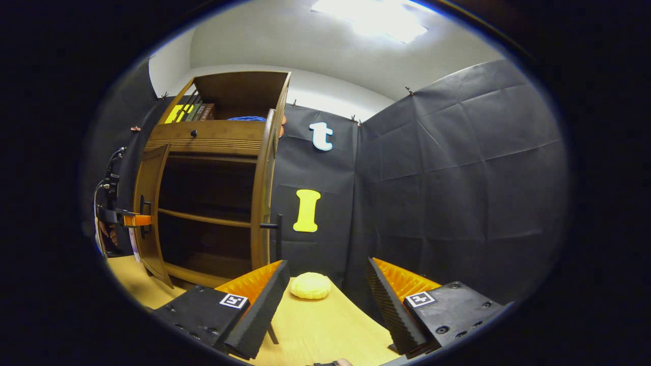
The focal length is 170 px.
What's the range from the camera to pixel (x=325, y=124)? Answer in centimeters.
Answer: 128.8 centimeters.
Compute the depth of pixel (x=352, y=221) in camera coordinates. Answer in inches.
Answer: 47.6 inches.
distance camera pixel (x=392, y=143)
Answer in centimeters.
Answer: 97.9 centimeters.
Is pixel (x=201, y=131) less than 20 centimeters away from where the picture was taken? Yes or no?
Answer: No.
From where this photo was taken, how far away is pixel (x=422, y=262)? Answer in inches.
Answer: 24.0 inches.
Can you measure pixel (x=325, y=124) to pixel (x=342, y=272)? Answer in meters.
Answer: 1.379 meters.
